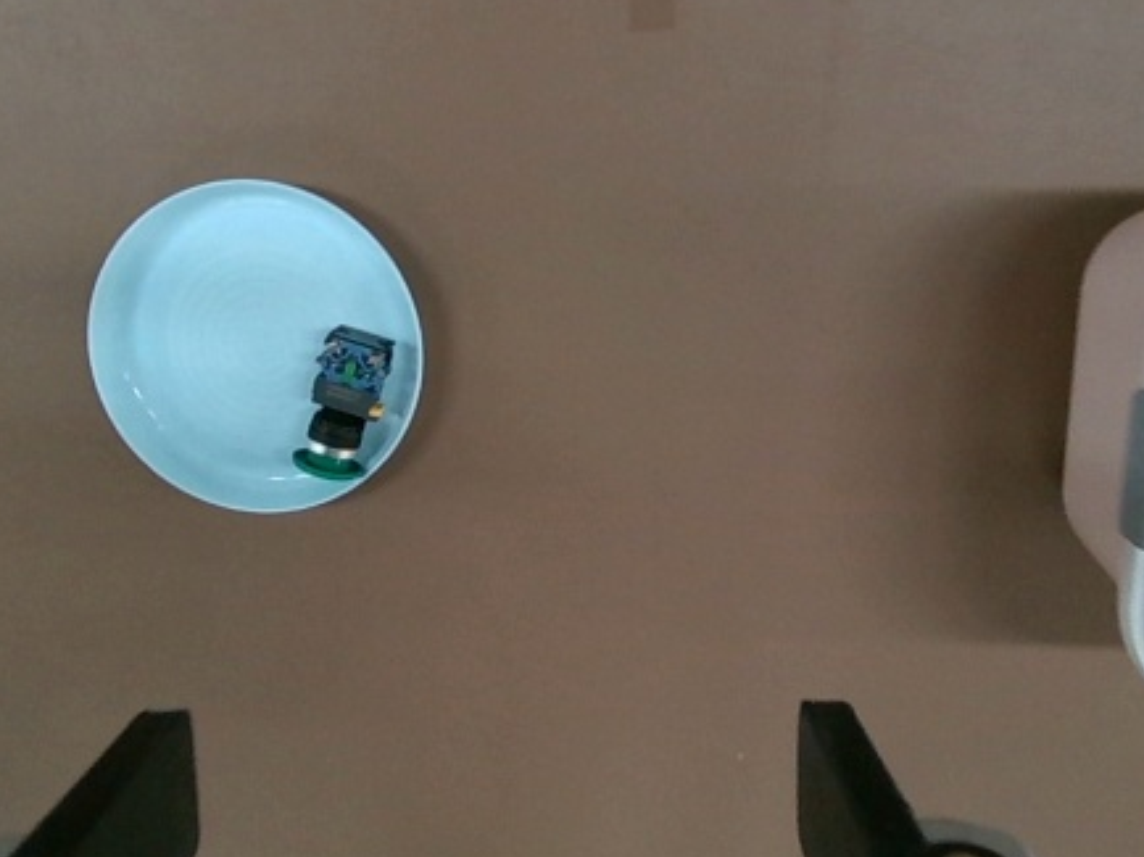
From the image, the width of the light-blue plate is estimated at 185mm.
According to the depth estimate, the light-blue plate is 564mm from the camera.
